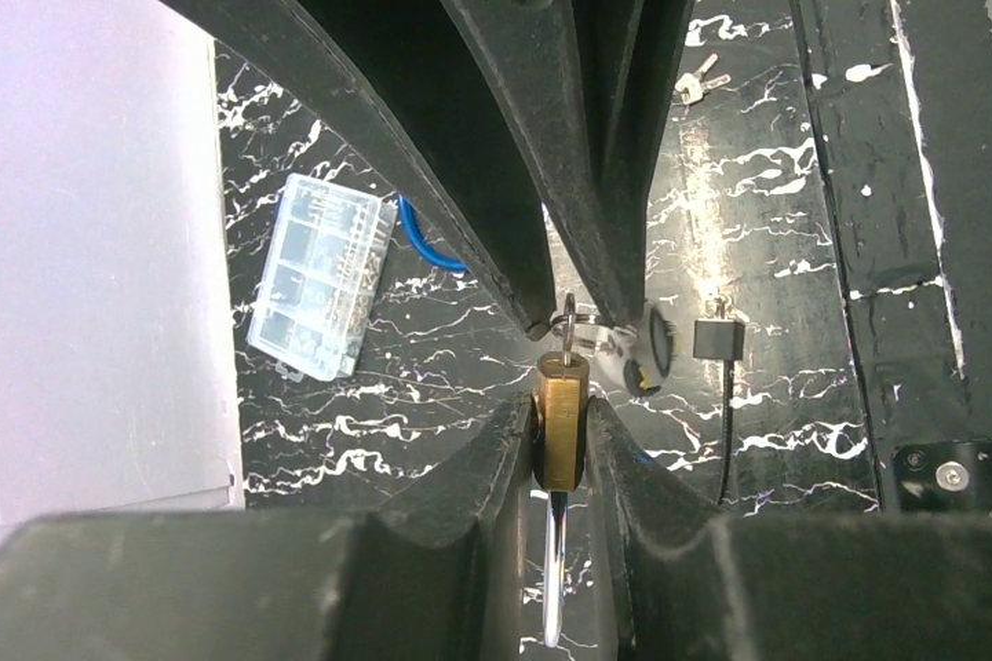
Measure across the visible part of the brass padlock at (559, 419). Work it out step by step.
Real size ≈ 3.0 cm
Endpoints: (556, 489), (563, 354)
Apparent size = √((563 - 556)² + (489 - 354)²) = 135 px
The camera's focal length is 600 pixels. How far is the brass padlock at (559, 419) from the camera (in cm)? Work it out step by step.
Depth = focal length · real size / apparent size = 600 · 3.0 / 135 = 13.3 cm
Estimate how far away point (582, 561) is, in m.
0.527
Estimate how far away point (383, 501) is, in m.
0.634
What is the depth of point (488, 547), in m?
0.064
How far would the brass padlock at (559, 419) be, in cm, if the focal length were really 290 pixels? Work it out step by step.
Depth = focal length · real size / apparent size = 290 · 3.0 / 135 = 6.4 cm
